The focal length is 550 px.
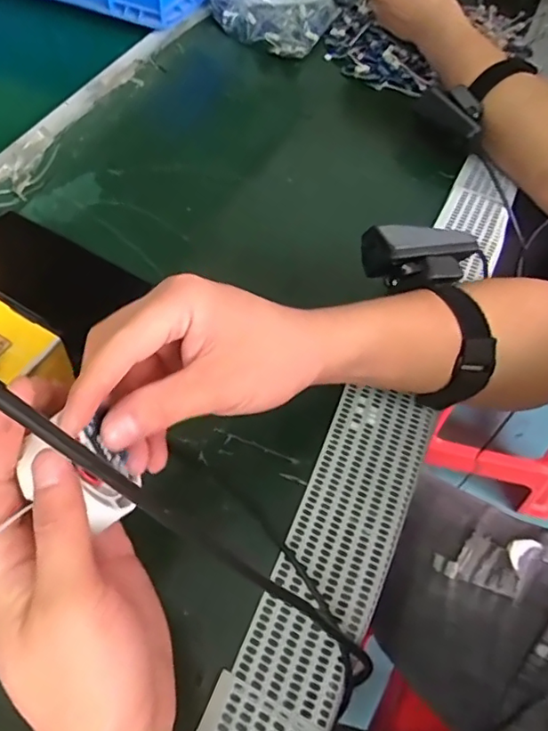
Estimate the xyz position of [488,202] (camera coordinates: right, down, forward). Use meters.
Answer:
(0.191, -0.149, 0.506)

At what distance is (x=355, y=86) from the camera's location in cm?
60.2

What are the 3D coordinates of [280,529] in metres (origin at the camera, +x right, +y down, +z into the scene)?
(0.002, 0.092, 0.331)

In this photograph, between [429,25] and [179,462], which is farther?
[429,25]

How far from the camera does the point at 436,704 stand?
20.04 inches

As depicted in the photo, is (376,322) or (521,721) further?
(521,721)

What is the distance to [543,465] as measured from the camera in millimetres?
1010

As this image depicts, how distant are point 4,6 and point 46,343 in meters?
0.701

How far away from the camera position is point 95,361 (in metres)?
0.232

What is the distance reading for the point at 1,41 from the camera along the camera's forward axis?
30.20 inches

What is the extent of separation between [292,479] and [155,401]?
133mm

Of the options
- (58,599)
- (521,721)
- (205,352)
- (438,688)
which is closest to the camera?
(58,599)

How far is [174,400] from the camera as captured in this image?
0.252 metres

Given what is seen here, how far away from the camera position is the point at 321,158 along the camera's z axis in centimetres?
53.1

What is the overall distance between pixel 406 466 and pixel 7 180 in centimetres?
39.8

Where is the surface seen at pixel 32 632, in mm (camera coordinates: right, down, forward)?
(-83, 90, 192)

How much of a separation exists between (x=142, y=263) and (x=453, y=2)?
40.9cm

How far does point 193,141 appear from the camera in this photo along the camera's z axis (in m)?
0.518

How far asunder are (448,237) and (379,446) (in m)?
0.141

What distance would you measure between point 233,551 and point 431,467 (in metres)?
0.778

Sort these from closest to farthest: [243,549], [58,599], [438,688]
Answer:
[58,599]
[243,549]
[438,688]

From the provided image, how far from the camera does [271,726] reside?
11.36 inches

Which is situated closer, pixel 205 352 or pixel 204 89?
pixel 205 352
